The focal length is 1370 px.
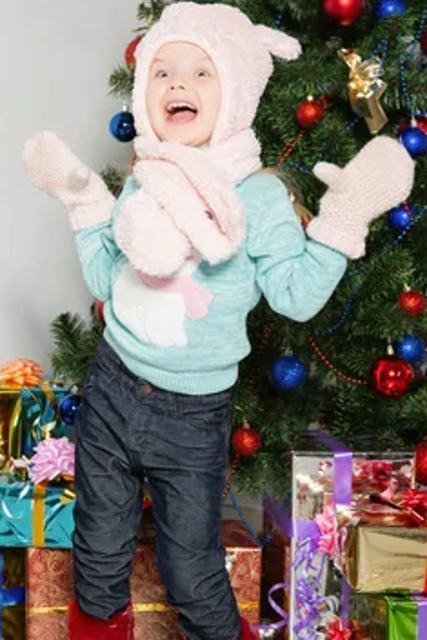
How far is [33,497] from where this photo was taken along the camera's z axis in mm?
2256

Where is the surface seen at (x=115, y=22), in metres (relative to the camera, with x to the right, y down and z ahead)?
(-0.22, -0.66, 2.99)

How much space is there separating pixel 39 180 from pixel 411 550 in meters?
0.77

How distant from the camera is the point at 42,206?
2923mm

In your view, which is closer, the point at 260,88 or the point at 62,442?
the point at 260,88

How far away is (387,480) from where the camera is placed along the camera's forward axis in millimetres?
2202

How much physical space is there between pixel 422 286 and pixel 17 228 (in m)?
0.94

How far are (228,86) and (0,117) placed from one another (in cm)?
102

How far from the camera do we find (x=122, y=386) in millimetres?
1944

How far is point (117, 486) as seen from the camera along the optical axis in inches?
77.5

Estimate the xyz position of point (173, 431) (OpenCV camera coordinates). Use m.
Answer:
(-0.06, 0.16, 1.92)

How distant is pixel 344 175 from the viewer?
1.85 meters

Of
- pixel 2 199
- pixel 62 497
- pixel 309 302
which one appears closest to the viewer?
pixel 309 302

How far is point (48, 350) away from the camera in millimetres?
2973

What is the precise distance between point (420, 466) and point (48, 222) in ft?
3.48

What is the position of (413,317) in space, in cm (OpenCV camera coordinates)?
(33, 0, 230)

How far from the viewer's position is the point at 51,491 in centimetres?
227

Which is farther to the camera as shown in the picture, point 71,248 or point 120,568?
point 71,248

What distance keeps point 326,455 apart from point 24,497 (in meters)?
0.50

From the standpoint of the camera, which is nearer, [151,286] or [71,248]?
[151,286]

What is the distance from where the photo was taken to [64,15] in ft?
9.54

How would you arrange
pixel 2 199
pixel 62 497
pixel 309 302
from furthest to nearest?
pixel 2 199 → pixel 62 497 → pixel 309 302

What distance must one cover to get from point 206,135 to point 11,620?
92cm
